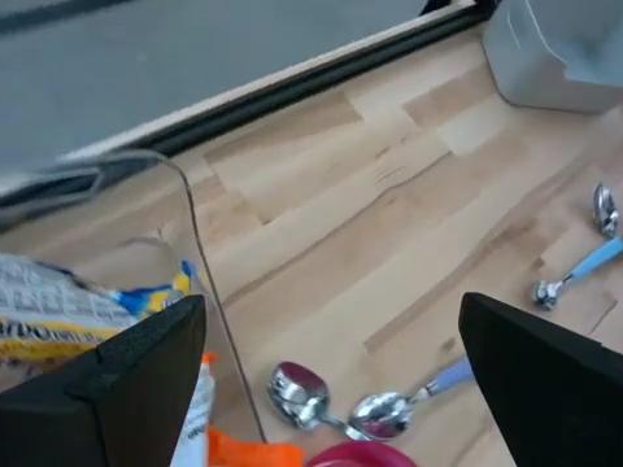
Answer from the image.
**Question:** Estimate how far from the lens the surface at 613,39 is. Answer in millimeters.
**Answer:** It's 576 millimeters away.

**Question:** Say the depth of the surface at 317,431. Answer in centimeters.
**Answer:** Around 31.8 centimeters.

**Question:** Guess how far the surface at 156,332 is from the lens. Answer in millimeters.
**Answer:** Maybe 81 millimeters.

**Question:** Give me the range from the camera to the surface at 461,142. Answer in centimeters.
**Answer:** Looks like 47.9 centimeters.

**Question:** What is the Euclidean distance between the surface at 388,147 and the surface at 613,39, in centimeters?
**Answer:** My estimate is 38.7 centimeters.

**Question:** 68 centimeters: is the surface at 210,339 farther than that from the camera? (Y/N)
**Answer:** N.

